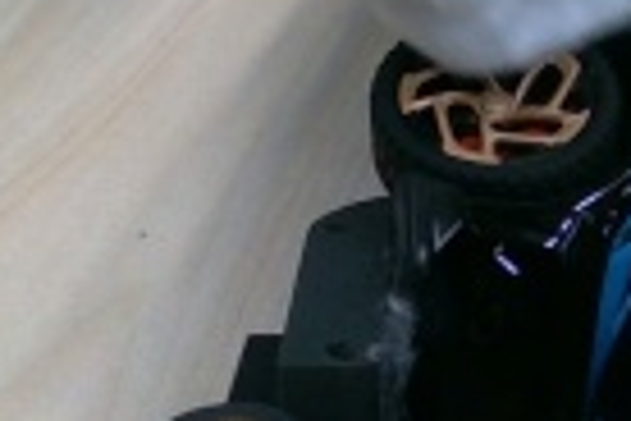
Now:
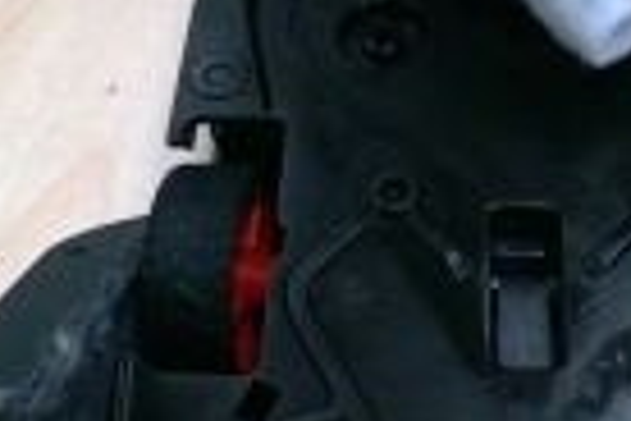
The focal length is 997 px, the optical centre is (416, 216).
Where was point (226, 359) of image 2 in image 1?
moved
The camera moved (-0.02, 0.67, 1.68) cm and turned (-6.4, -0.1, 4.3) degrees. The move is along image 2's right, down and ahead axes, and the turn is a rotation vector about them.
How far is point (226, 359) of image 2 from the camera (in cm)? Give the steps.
Match in image 1: it moved, so can't triangulate
Estimated depth: about 7.8 cm
